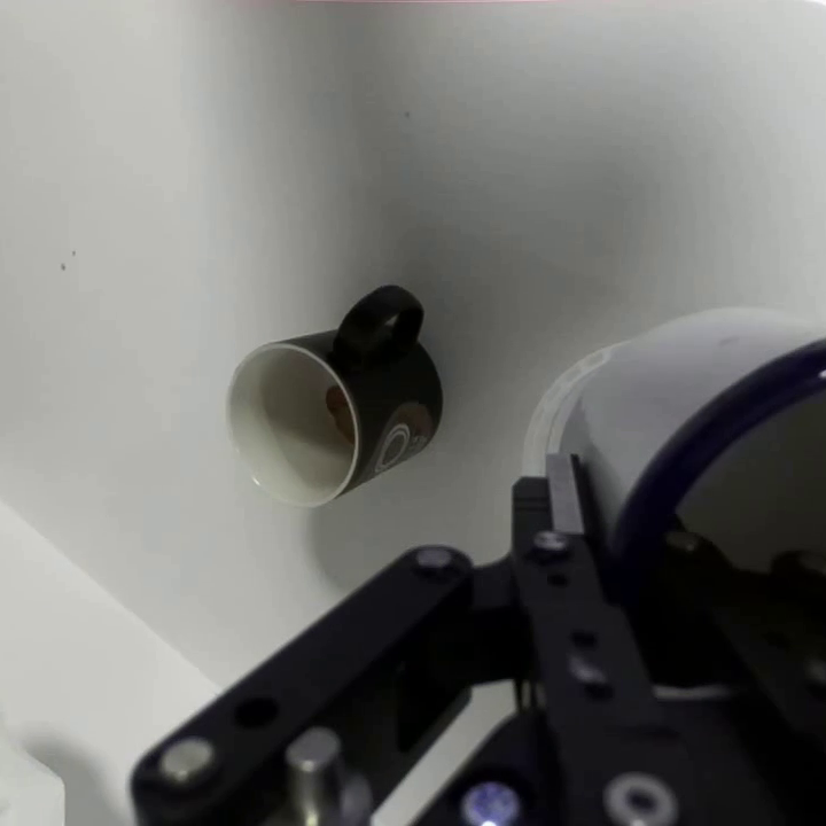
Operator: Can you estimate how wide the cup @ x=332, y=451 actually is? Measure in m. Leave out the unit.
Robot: 0.082
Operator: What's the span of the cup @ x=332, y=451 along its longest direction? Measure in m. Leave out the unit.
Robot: 0.120
